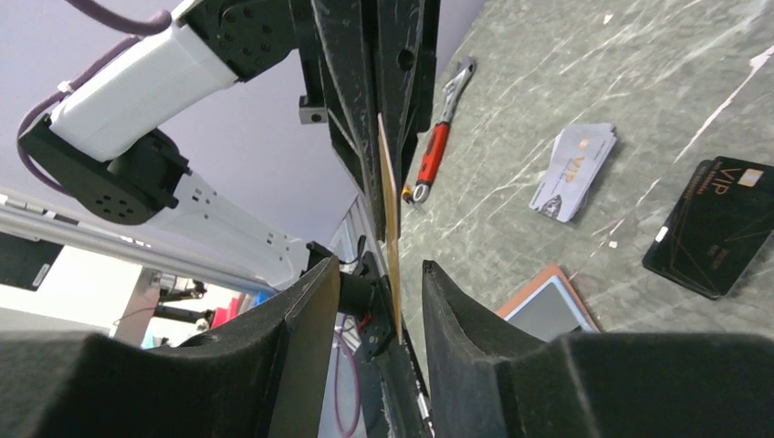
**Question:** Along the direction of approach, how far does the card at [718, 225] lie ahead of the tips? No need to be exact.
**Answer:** 8 centimeters.

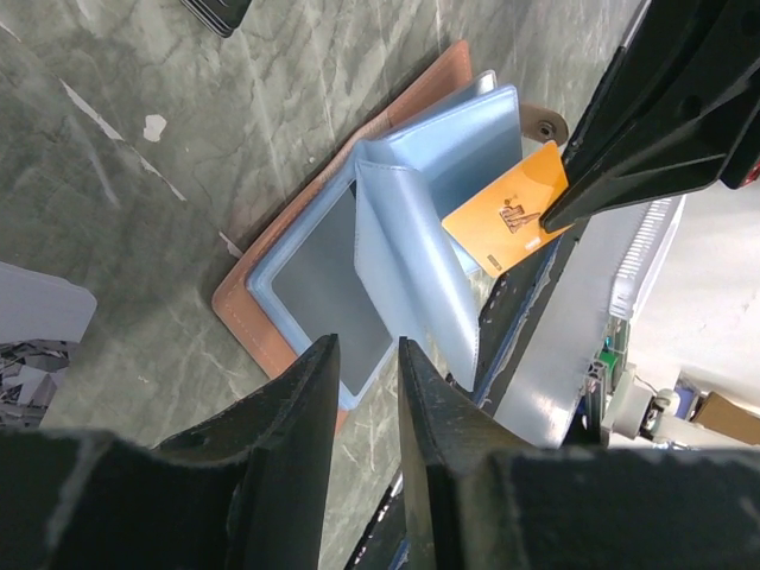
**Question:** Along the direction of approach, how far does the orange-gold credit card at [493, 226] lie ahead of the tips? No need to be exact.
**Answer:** 9 centimeters.

